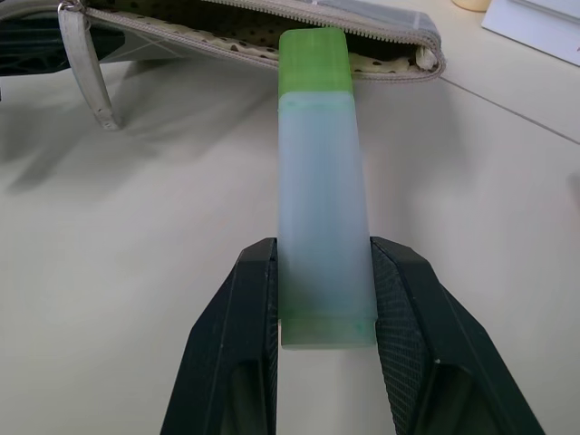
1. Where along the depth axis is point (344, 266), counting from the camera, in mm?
86 mm
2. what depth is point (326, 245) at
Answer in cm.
8.9 cm
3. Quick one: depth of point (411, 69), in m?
0.143 m
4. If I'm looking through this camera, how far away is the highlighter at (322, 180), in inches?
3.8 in
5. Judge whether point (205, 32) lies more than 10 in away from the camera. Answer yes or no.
no
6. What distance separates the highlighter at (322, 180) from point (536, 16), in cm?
28.4 cm
